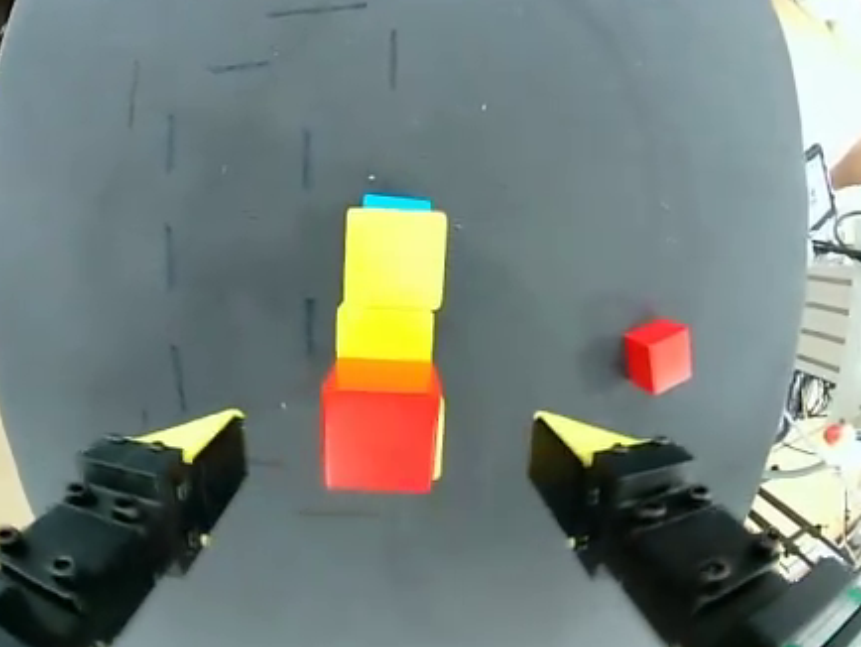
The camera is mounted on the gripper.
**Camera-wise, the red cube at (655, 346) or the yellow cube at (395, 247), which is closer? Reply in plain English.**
I'd say the yellow cube.

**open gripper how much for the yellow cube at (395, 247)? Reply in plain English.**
Around 30 mm, I'd say.

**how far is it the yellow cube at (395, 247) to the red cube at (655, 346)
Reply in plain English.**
Somewhere around 157 mm.

